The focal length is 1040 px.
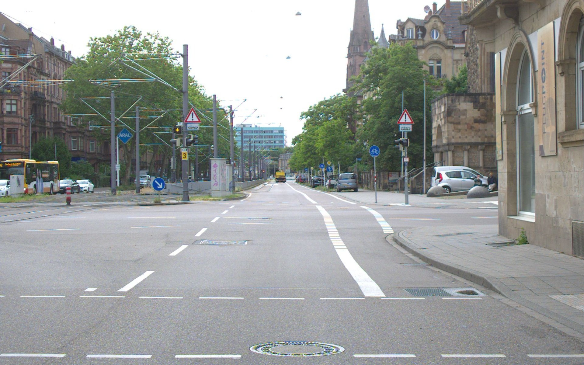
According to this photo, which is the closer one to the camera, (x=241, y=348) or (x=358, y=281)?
(x=241, y=348)

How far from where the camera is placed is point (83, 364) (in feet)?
26.0

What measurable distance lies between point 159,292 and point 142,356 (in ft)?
15.3

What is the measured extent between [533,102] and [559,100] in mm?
3494

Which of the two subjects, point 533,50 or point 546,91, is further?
point 533,50

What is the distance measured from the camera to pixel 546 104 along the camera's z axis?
18407mm

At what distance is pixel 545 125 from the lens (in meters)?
18.5

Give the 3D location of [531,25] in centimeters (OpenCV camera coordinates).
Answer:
(450, -283, 1940)

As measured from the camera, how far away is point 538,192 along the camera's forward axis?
68.9 ft

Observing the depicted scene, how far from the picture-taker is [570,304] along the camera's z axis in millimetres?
11649

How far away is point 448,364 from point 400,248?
1359 centimetres

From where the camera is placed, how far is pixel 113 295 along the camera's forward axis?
40.9 ft

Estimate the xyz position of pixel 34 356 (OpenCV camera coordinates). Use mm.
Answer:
(-2041, 1404, 8309)

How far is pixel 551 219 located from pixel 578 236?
163 centimetres

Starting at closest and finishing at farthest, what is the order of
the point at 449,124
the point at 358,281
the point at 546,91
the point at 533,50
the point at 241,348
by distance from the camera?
the point at 241,348 → the point at 358,281 → the point at 546,91 → the point at 533,50 → the point at 449,124

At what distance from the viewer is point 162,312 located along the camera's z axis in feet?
36.2

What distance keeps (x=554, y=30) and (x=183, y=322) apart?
398 inches

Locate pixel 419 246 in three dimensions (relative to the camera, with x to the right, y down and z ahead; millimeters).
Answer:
(2649, 1369, 21310)

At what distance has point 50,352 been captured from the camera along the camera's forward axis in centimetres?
852

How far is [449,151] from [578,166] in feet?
201

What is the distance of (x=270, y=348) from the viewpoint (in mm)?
8686

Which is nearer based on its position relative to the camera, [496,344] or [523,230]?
[496,344]

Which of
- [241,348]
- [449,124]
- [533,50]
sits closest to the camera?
[241,348]
